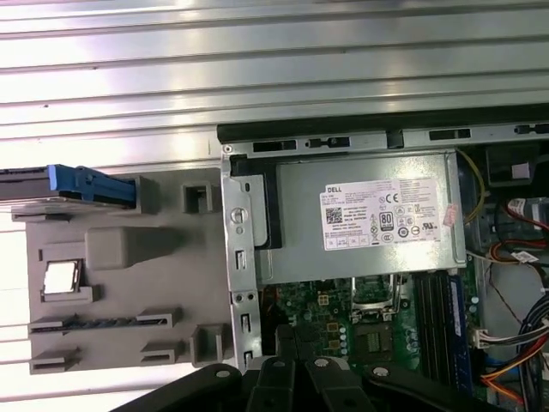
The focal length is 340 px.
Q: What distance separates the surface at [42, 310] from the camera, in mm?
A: approx. 359 mm
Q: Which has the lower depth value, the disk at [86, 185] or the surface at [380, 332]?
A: the disk at [86, 185]
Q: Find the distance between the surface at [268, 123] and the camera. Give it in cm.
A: approx. 21.1 cm
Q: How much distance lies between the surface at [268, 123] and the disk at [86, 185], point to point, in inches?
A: approx. 5.5 in
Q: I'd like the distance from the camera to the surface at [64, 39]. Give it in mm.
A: approx. 383 mm
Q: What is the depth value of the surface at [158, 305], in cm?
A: approx. 36.4 cm
